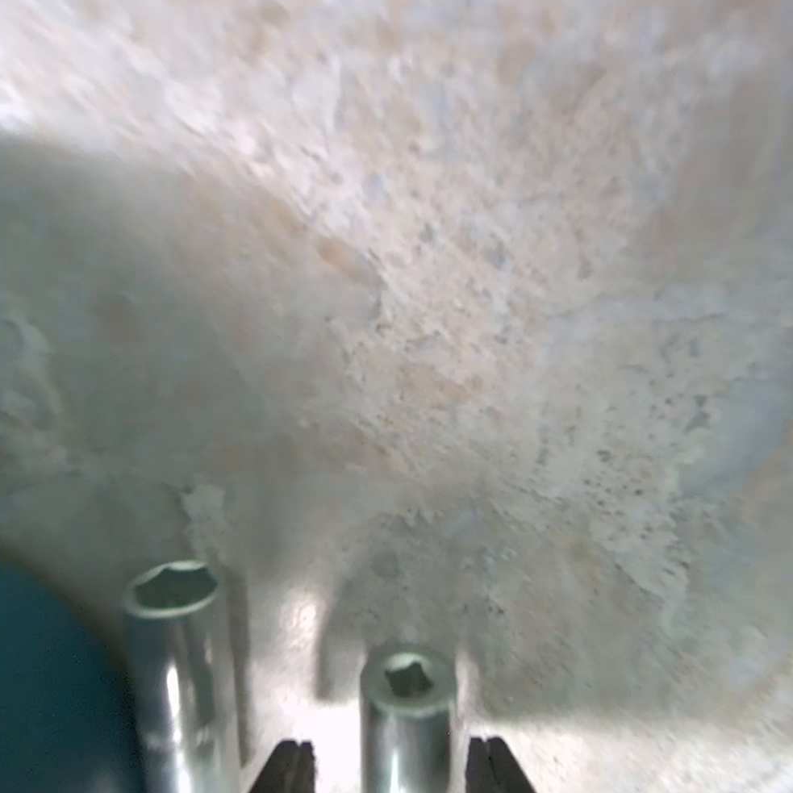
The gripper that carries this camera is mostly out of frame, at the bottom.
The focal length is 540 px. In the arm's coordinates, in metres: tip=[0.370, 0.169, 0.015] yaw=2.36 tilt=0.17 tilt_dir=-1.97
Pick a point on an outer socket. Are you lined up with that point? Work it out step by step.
Outer socket: at (407, 674)
Spot straight below the gripper: (379, 769)
Error right in the image ≈ 0.004 m
Error up in the image ≈ 0.017 m
Image right, in the arm's axes = (cos(yaw), sin(yaw)) = (cos(2.36), sin(2.36)) = (-0.710, 0.704)
Image up, in the arm's axes = (-sin(yaw), cos(yaw)) = (-0.704, -0.710)
Move = error right × image right + error up × image up = 0.004 × (-0.710, 0.704) + 0.017 × (-0.704, -0.710) = (-0.015, -0.009) m
Target = tip + move = (0.370, 0.169) + (-0.015, -0.009) = (0.355, 0.160) m
Length of the move = √((-0.015)² + (-0.009)²) = 0.017 m
Lined up (within 0.02 m)? 0.017 < 0.02, so yes
